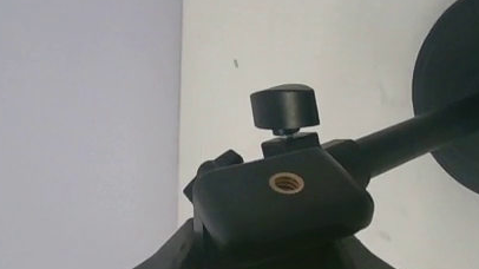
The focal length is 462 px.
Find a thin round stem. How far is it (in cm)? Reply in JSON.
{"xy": [455, 117], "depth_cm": 19.9}
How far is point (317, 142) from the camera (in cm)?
15.5
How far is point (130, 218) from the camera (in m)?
0.559
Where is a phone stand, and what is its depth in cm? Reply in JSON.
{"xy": [408, 136], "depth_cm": 18.0}
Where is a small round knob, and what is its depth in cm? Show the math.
Position in the image: (284, 106)
Endpoints: (252, 115), (316, 105)
Apparent size = √((316 − 252)² + (115 − 105)²) = 65 px
True size ≈ 2.2 cm
Depth = focal length × true size / apparent size = 462 × 2.2 / 65 = 15.6 cm
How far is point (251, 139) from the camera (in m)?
0.441
